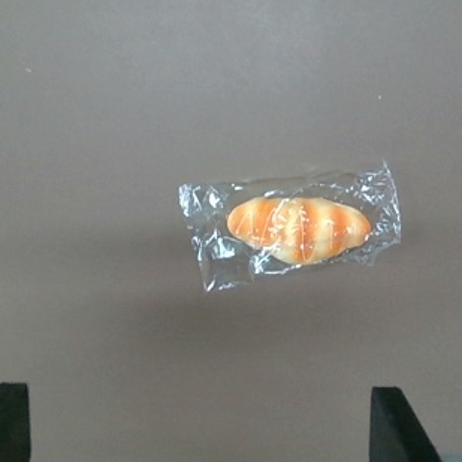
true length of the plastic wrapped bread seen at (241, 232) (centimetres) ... 20.1
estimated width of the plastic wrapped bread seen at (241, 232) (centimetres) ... 8.8
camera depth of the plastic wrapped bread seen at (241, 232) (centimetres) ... 55.9
